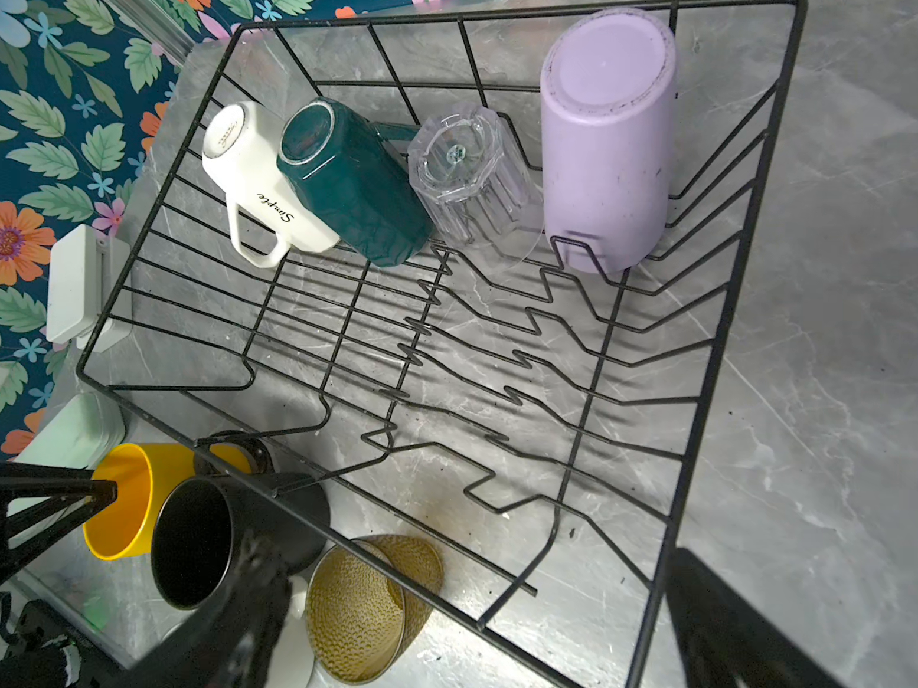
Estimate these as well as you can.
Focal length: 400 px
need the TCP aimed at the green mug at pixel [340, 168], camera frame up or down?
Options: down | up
up

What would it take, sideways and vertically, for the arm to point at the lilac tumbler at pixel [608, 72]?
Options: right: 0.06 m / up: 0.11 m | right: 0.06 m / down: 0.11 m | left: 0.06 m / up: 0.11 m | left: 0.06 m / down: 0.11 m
right: 0.06 m / up: 0.11 m

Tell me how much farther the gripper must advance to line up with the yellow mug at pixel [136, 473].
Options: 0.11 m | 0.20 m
0.20 m

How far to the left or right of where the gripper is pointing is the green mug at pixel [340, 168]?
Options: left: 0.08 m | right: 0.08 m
left: 0.08 m

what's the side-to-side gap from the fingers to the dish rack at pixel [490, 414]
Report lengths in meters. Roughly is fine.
Right: 0.02 m.

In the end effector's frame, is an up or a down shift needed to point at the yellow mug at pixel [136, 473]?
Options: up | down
down

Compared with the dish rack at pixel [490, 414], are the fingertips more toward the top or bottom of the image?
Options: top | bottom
bottom

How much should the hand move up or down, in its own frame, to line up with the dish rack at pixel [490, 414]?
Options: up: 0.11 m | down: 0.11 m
down: 0.11 m

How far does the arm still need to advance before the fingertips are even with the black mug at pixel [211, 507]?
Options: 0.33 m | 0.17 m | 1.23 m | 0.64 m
0.17 m

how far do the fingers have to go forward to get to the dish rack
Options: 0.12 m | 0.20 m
0.20 m

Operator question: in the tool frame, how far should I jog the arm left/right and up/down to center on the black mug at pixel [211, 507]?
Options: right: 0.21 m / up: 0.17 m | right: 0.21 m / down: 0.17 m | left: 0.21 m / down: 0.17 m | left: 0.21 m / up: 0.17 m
left: 0.21 m / down: 0.17 m

